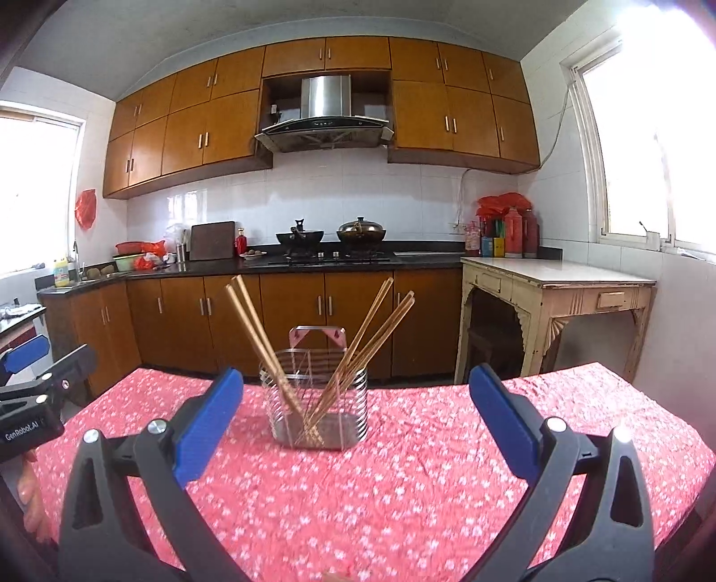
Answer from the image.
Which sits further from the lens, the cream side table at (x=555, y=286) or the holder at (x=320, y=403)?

the cream side table

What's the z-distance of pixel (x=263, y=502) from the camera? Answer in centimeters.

24.3cm

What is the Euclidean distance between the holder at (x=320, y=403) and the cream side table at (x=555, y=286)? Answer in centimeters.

74.3cm

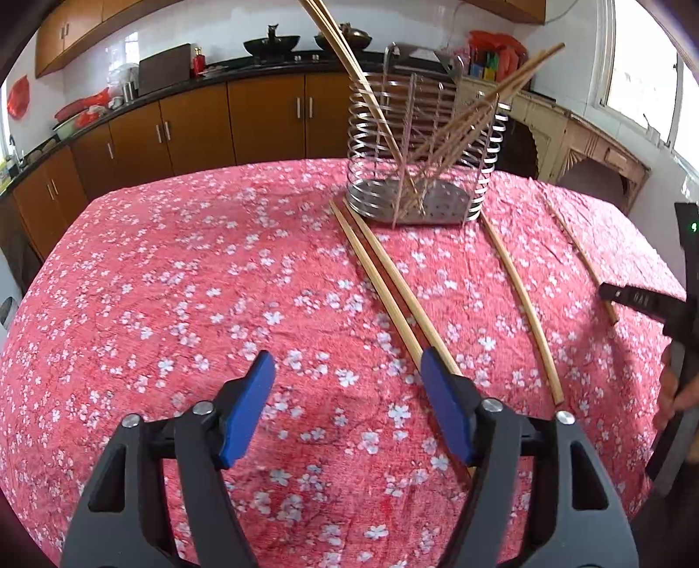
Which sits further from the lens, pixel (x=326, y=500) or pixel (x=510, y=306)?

pixel (x=510, y=306)

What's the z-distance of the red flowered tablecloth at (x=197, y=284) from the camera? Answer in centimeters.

17.9cm

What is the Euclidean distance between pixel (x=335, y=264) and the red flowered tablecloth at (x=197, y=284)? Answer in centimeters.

10.6cm

